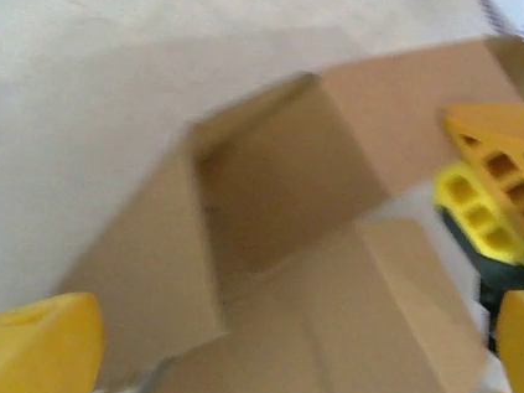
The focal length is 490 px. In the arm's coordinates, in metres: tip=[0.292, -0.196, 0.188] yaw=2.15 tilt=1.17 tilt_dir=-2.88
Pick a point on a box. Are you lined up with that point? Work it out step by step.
Box: pixel (254, 190)
Spot straight below the gripper: (156, 370)
Offset right in the image ≈ 0.019 m
Offset up in the image ≈ 0.057 m
Image right, in the arm's axes = (cos(yaw), sin(yaw)) = (cos(2.15), sin(2.15)) = (-0.547, 0.837)
Image up, in the arm's axes = (-sin(yaw), cos(yaw)) = (-0.837, -0.547)
Move = offset right * image right + offset up * image up = 0.019 * (-0.547, 0.837) + 0.057 * (-0.837, -0.547) = (-0.058, -0.015) m
New position = tip + move = (0.292, -0.196) + (-0.058, -0.015) = (0.234, -0.211) m
Distance to move = sqrt((-0.058)^2 + (-0.015)^2) = 0.060 m
Lined up (within 0.02 m)? 0.060 >= 0.02, so no
